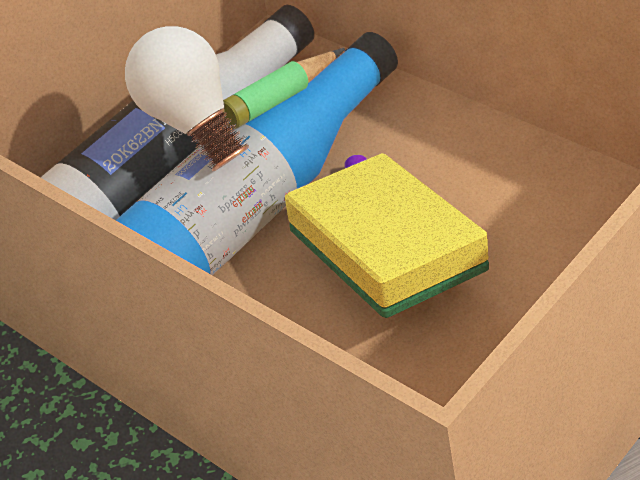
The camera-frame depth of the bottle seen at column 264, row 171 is 78.0 cm.
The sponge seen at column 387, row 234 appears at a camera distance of 72.6 cm.
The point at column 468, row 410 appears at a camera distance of 50.7 cm.
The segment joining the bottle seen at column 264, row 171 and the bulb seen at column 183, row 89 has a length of 7.3 cm.
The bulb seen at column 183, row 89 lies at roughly 73.8 cm from the camera.
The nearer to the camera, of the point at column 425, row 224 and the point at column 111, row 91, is the point at column 425, row 224.
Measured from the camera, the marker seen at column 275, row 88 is 78.6 cm away.
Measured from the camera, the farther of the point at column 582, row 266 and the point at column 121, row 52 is the point at column 121, row 52.
